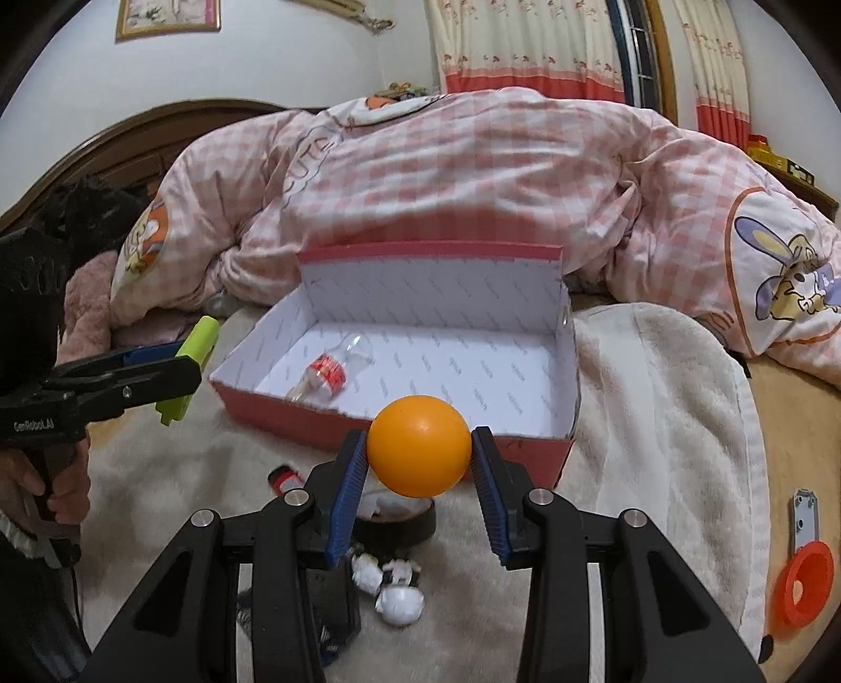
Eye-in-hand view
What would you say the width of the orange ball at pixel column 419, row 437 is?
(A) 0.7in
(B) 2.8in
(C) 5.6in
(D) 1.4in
(D)
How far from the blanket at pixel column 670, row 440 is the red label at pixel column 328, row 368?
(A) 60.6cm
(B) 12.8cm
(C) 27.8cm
(C)
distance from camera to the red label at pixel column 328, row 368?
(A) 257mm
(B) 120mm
(A)
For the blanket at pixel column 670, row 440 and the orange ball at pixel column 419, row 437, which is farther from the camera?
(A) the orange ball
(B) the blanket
(B)
